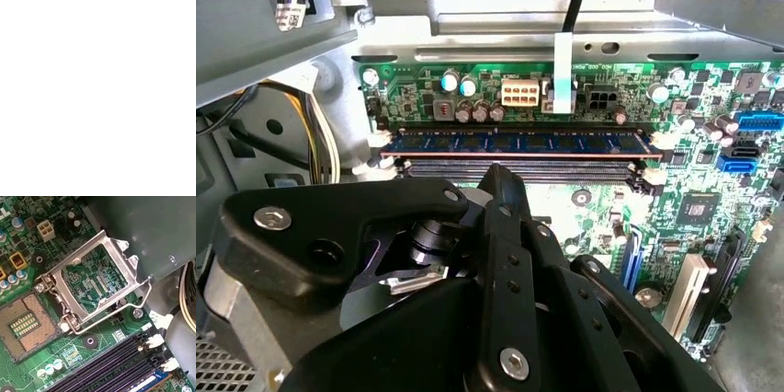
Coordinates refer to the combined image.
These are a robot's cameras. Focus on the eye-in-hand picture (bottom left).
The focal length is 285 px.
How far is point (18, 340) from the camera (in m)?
0.215
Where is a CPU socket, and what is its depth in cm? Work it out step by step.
Pixel: (26, 324)
Edges: (10, 303), (38, 349)
Size in the image = √((38 − 10)² + (349 − 303)²) = 54 px
Real size ≈ 4.1 cm
Depth = focal length × real size / size in the image = 285 × 4.1 / 54 = 21.6 cm
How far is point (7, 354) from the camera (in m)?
0.218
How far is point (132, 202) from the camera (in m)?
0.161
